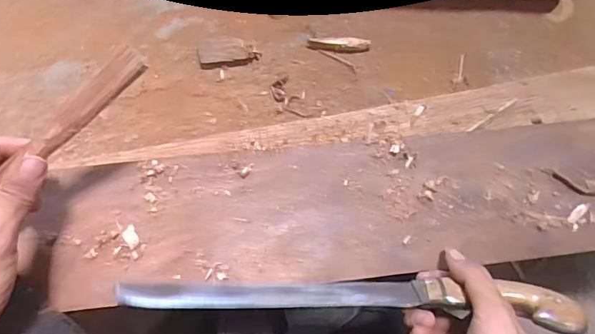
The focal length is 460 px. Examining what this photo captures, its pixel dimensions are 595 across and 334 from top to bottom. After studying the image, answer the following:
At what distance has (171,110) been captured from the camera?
0.580 meters

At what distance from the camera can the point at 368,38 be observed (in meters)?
0.602

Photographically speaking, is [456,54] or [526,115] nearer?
[526,115]

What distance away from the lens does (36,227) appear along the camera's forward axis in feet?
1.200

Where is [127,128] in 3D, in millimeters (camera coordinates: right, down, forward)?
(-209, -48, 565)

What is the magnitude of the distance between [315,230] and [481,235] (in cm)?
14.0

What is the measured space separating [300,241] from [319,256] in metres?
0.020

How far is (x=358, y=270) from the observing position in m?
0.375

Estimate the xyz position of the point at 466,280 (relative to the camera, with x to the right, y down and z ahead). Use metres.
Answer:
(0.126, 0.085, 0.342)

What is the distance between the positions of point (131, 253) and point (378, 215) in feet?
0.664

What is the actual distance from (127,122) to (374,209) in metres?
0.341

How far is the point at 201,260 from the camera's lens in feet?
1.216

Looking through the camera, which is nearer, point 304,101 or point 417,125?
point 417,125

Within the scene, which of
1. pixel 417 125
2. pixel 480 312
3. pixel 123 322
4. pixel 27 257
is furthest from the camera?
pixel 123 322

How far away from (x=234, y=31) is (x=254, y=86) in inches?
3.07

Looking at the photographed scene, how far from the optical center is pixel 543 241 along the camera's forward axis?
38.8 cm

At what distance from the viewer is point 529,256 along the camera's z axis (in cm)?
38.6

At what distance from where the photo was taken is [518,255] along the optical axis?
38.5cm

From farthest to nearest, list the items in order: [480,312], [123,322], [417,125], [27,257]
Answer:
[123,322] → [417,125] → [27,257] → [480,312]

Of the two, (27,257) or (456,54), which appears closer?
(27,257)

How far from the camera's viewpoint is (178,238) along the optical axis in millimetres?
372

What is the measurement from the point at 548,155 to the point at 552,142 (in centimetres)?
1.2

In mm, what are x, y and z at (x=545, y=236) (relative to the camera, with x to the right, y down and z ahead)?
(210, 59, 389)
